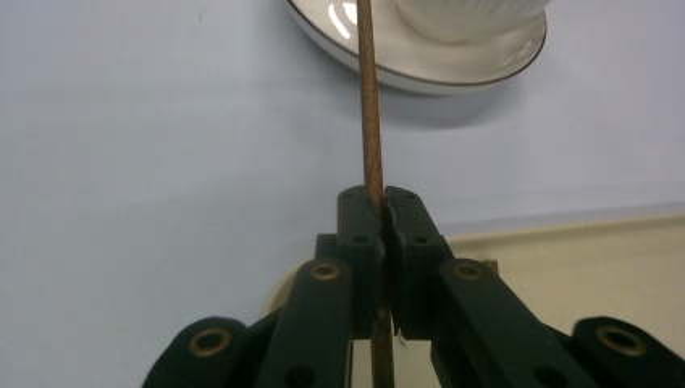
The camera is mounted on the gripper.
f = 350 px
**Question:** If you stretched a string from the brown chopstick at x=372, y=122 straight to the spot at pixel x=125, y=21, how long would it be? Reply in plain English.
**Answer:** The brown chopstick at x=372, y=122 and the spot at pixel x=125, y=21 are 16.9 cm apart.

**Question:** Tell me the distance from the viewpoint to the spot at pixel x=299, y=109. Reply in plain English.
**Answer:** The range from the camera to the spot at pixel x=299, y=109 is 19.5 cm.

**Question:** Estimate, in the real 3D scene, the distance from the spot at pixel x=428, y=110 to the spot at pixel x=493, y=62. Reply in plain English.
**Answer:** The actual distance between the spot at pixel x=428, y=110 and the spot at pixel x=493, y=62 is close to 5.4 cm.

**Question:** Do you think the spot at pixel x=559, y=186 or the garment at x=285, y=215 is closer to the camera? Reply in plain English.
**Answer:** I can't find the garment in this picture.

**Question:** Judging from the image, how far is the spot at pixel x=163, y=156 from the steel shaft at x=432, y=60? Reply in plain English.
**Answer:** I'd need a view that shows the steel shaft, and this one doesn't.

